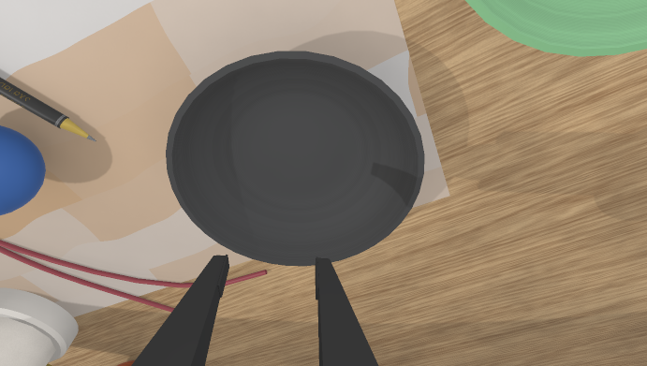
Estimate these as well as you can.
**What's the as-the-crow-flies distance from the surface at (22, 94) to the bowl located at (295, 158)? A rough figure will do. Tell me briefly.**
Roughly 15 cm.

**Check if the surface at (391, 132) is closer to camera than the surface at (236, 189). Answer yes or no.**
yes

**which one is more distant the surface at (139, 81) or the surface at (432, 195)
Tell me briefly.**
It would be the surface at (432, 195).

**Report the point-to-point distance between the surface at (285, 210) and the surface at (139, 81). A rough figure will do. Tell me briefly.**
About 11 cm, straight-line.

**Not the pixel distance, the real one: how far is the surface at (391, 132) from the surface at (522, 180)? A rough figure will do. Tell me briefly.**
About 10 cm apart.

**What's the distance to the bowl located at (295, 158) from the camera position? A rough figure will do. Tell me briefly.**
I'd say 19 cm.

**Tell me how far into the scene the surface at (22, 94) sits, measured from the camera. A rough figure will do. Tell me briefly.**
Approximately 16 cm.

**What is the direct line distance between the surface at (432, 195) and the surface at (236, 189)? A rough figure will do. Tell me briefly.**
About 12 cm apart.

